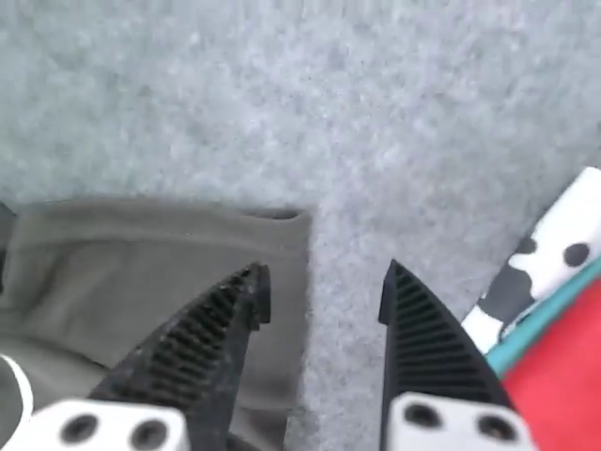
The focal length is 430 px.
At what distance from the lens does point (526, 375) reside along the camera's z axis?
146 millimetres

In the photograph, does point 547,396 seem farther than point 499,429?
Yes

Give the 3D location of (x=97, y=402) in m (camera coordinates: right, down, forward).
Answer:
(-0.036, 0.033, 0.078)

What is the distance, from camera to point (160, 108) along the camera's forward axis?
6.13 inches

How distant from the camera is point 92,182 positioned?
16.7 cm

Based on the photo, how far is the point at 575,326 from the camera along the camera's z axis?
144 mm

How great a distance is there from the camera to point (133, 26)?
0.478ft

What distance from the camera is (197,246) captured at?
0.177 meters

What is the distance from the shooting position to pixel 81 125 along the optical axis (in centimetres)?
15.9

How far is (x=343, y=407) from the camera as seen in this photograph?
0.685 feet

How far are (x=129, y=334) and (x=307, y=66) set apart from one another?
138 mm

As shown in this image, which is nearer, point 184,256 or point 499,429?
point 499,429

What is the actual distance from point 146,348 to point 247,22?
0.109 meters

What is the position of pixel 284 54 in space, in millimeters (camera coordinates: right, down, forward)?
(-4, -57, 147)

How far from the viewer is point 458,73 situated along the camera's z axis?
0.487 feet

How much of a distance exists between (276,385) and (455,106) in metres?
0.147

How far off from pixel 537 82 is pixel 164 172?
0.139 meters

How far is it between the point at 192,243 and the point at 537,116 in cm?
14.0

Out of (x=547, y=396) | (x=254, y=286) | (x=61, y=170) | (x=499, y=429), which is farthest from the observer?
(x=61, y=170)

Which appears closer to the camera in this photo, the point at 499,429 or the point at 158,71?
the point at 499,429

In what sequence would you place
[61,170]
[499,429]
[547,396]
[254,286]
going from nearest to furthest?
1. [499,429]
2. [254,286]
3. [547,396]
4. [61,170]

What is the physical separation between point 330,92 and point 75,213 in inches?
4.36

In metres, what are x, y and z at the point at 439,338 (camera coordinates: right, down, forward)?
(0.032, 0.027, 0.096)
